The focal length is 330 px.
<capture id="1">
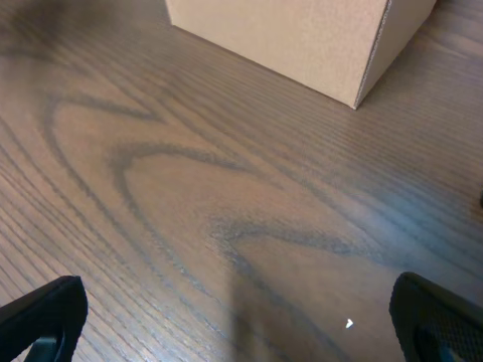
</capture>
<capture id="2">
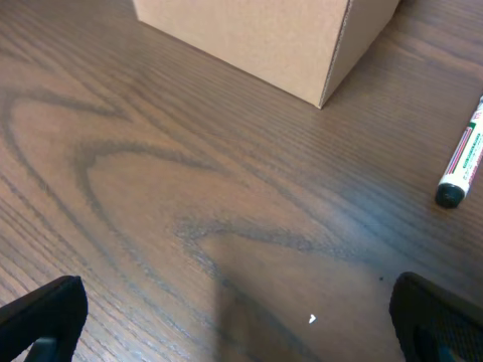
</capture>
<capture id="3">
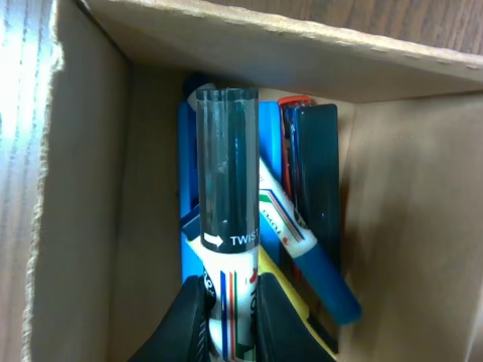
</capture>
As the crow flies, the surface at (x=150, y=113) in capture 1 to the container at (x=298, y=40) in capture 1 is 122 mm.
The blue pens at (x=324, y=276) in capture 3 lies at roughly 159 mm from the camera.
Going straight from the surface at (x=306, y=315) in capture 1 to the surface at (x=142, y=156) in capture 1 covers 151 mm.
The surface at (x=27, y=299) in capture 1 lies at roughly 73 mm from the camera.
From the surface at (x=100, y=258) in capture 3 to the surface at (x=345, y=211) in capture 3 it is 137 mm.
